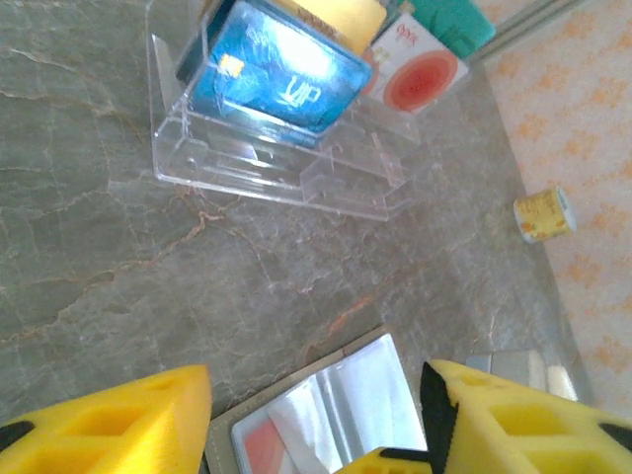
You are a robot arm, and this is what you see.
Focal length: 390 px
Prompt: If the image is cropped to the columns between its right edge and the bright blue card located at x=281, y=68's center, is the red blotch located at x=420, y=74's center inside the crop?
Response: yes

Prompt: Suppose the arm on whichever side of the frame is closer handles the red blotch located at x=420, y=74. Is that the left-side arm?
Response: no

